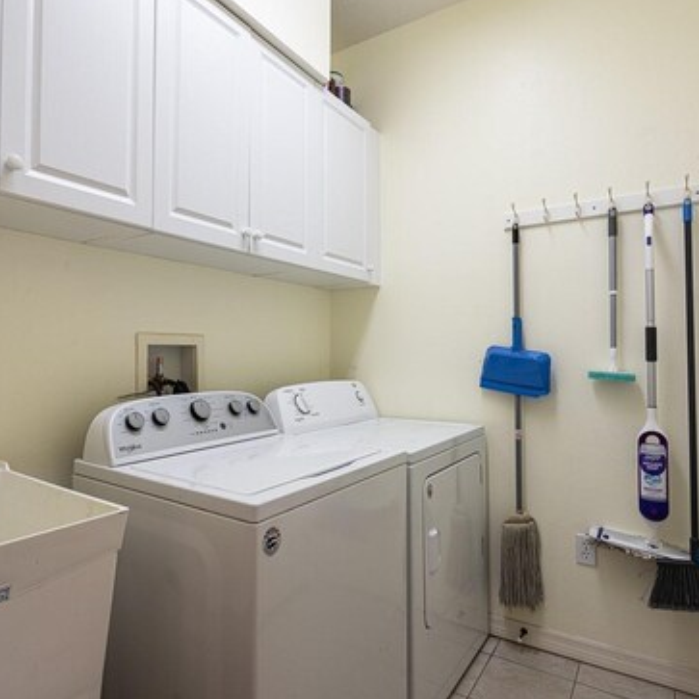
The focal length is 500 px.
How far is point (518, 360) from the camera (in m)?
2.049
